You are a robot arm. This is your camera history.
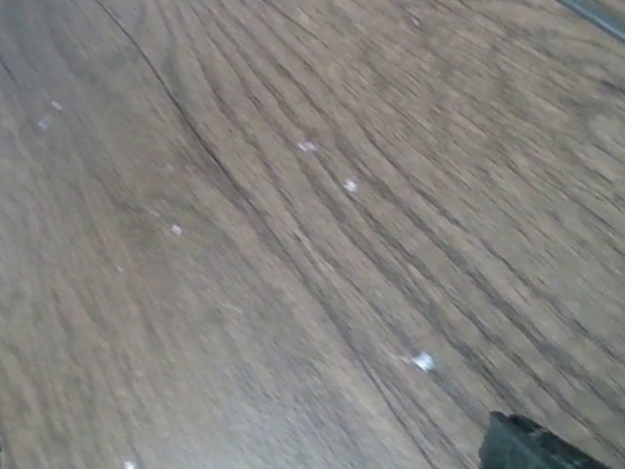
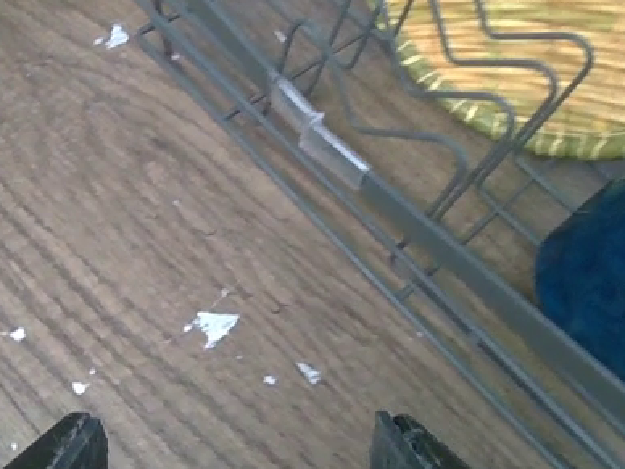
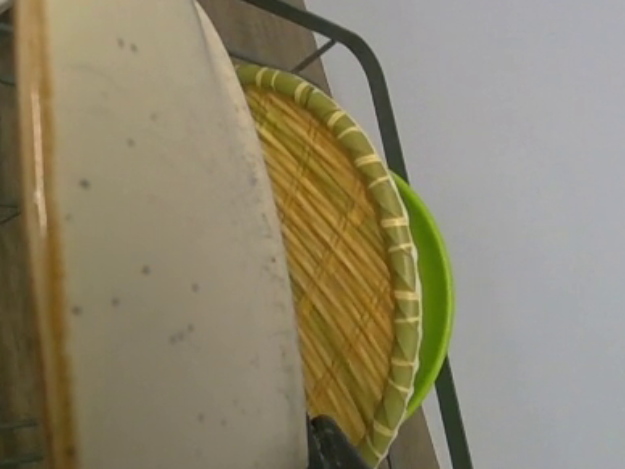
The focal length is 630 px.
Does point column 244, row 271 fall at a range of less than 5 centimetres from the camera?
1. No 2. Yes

1

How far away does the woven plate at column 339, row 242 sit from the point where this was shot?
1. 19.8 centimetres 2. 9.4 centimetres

1

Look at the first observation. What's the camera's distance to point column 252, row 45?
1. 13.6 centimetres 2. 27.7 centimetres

2

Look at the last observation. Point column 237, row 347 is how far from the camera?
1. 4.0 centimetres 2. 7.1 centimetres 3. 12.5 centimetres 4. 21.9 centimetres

2

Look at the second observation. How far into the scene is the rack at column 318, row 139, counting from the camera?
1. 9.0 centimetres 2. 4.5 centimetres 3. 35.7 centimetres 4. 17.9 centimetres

4

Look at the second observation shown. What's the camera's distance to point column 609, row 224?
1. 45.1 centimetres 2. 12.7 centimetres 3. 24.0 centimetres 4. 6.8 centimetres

3

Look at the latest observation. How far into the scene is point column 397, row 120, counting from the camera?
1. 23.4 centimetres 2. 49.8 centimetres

2

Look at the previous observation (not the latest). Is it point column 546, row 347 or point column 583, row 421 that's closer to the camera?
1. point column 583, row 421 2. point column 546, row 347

2

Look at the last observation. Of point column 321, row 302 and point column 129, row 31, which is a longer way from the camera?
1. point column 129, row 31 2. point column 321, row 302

2

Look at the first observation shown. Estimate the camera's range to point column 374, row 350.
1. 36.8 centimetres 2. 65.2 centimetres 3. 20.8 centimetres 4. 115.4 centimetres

3

